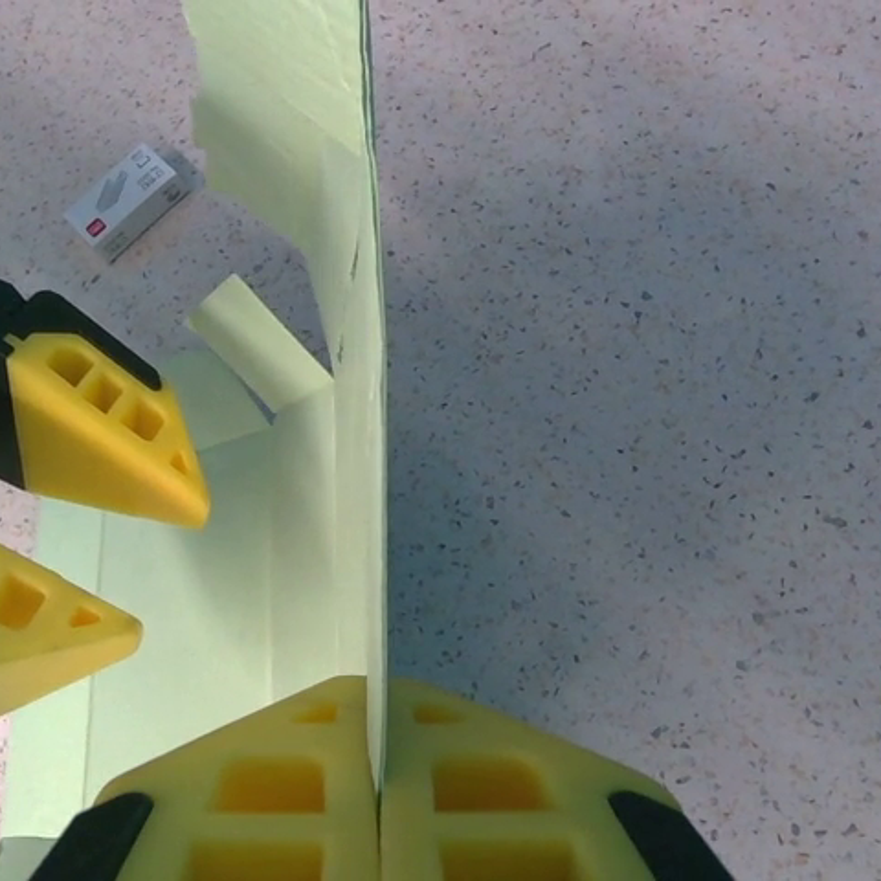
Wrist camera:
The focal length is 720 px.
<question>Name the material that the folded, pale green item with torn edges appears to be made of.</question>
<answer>Cardboard or thick paper</answer>
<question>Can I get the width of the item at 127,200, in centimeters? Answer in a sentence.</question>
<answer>It measures about 3.4 cm.</answer>
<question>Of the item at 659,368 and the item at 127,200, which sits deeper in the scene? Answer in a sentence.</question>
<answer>The item at 127,200 is further away.</answer>
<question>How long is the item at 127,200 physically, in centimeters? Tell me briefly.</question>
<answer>5.4 cm or so.</answer>
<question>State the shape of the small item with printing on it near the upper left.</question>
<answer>A rectangular box</answer>
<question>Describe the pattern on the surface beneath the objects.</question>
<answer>It is pale and covered in small dark and brownish speckles.</answer>
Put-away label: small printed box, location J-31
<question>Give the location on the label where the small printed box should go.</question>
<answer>The small printed box should go to location J-31.</answer>
